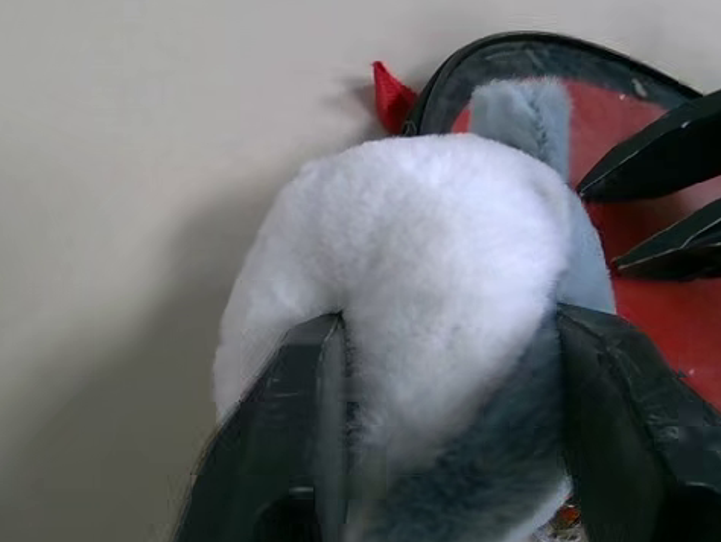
**Question:** Please compute the straight-line distance between the point at (47,398) and the small blue-and-white plush toy seen at (417,302). No need to be exact. Answer in a sentence.
**Answer:** A string stretched from the point at (47,398) to the small blue-and-white plush toy seen at (417,302) would measure 0.08 m.

**Question:** How far is the point at (200,125) from me, looking through this camera? No need to be exact. Answer in a sentence.
**Answer:** Measured from the camera, the point at (200,125) is 0.16 m away.

**Question:** Need the closer of the point at (680,282) and the small blue-and-white plush toy seen at (417,302) to the camera. Answer in a sentence.
**Answer:** The nearer to the camera, of the point at (680,282) and the small blue-and-white plush toy seen at (417,302), is the small blue-and-white plush toy seen at (417,302).

**Question:** Determine whether the point at (304,309) is located at a distance greater than 0.21 m from the camera. Answer yes or no.
**Answer:** no

**Question:** I need the actual distance from the point at (200,125) to the point at (374,197), not the on-screen one. No need to be exact. Answer in a sentence.
**Answer:** The point at (200,125) and the point at (374,197) sit about 0.09 m from each other.

